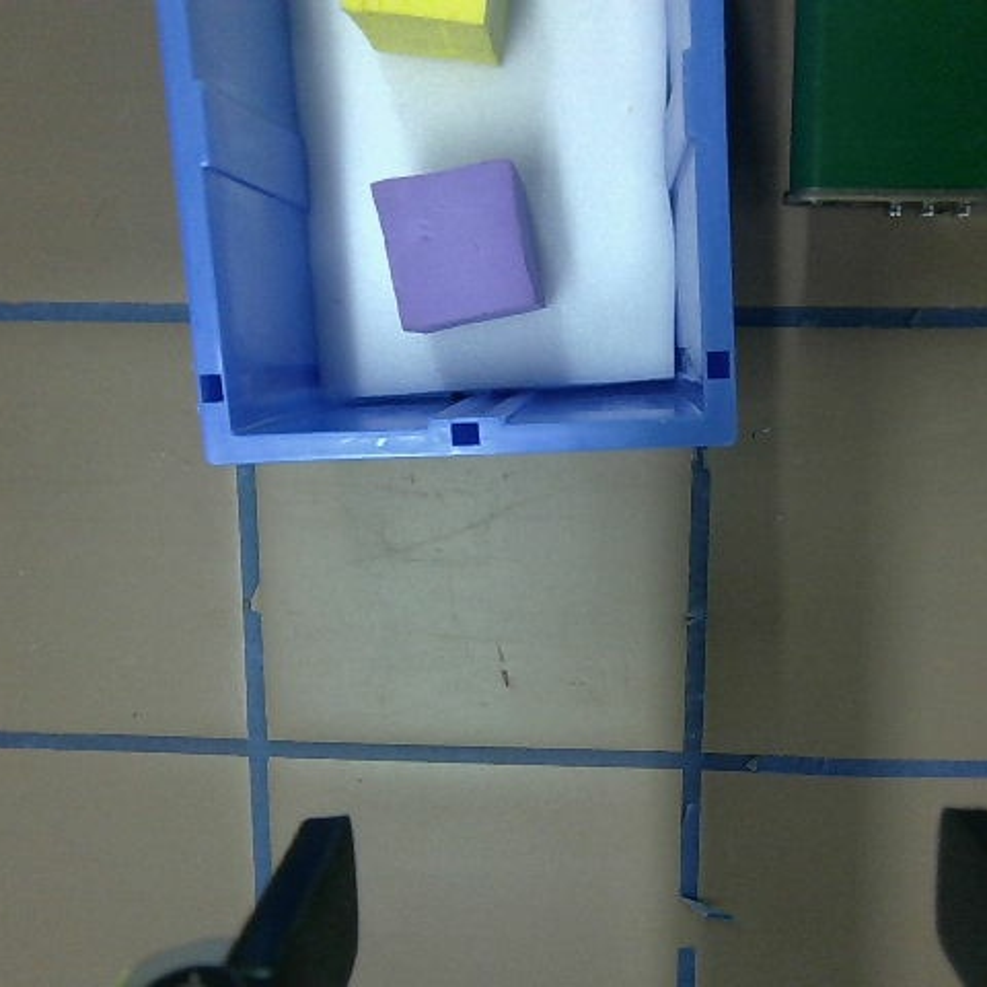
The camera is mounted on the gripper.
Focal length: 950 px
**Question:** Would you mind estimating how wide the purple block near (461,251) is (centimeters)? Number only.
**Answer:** 6.5

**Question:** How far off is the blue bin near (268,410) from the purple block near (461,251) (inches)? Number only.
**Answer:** 4.3

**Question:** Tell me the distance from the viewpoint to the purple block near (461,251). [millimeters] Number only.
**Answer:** 420

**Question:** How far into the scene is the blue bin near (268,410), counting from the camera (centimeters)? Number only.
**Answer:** 40.9

